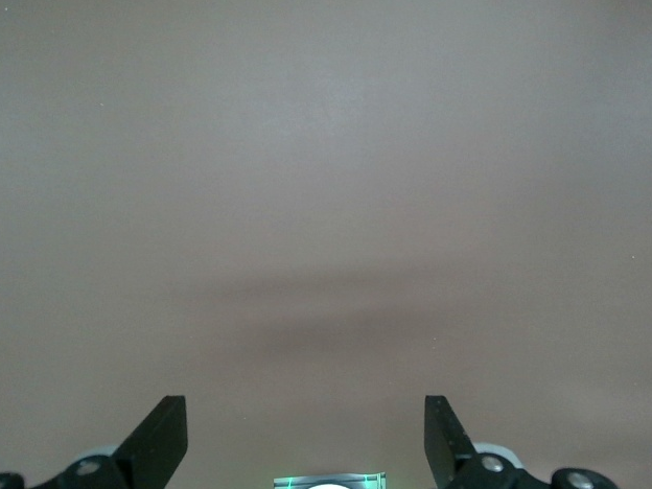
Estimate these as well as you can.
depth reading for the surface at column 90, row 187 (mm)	612
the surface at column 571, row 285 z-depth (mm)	636
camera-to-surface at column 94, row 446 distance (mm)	690
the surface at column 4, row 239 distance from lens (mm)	627
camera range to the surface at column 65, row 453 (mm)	693
